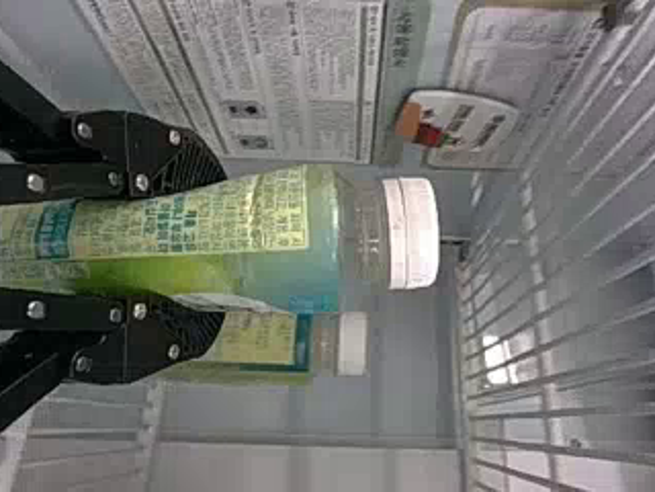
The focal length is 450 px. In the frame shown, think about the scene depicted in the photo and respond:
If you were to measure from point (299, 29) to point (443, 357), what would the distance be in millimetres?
324

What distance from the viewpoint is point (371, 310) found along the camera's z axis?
17.44 inches

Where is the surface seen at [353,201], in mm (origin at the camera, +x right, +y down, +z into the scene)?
(9, -15, 152)

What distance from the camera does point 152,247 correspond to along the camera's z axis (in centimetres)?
14.8

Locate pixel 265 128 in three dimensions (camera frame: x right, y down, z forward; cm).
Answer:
(-3.9, -7.5, 28.9)

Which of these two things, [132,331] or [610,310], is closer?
[132,331]

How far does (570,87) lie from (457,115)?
0.06 metres

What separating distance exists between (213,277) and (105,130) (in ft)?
0.18

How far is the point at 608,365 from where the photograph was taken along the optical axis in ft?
0.58

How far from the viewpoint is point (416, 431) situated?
0.40 metres

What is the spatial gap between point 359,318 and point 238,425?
0.683 ft

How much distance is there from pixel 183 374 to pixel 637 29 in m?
0.28

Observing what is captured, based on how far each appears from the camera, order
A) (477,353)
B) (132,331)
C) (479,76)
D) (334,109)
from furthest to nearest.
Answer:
(477,353) → (334,109) → (479,76) → (132,331)

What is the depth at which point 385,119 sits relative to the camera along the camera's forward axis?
271 millimetres

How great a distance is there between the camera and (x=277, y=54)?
0.23 metres

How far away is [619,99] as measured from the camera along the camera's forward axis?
0.17 meters

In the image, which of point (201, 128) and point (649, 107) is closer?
point (649, 107)

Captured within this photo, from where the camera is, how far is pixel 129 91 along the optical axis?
266 millimetres

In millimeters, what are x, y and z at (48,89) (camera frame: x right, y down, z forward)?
(-152, -86, 256)

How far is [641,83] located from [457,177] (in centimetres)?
15.8

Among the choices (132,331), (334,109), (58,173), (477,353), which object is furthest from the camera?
(477,353)

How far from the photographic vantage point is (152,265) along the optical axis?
0.15 metres

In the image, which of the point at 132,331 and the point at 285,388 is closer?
the point at 132,331
